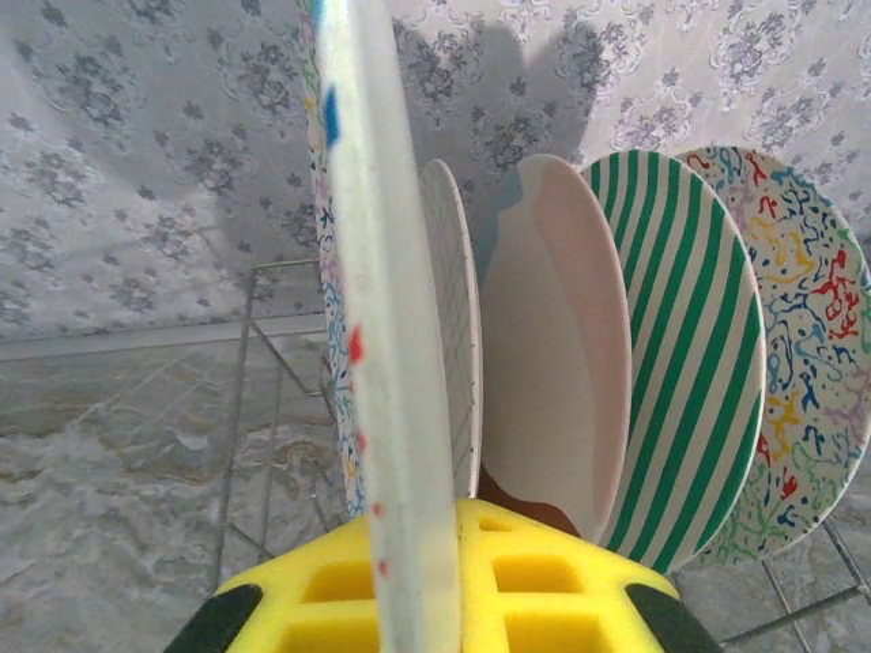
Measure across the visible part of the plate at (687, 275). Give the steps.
Physical size ~ 19.6 cm
Edge pixels: (669, 157), (689, 558)
Size in the image = sqrt((689 - 669)**2 + (558 - 157)**2) = 401 px
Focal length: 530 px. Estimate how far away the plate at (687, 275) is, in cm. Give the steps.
Distance = focal length * physical size / size in the image = 530 * 19.6 / 401 = 25.9 cm
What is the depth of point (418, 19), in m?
0.342
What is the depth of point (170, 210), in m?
0.431
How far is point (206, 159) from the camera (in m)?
0.401
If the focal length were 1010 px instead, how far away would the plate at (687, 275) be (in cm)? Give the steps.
Distance = focal length * physical size / size in the image = 1010 * 19.6 / 401 = 49.4 cm
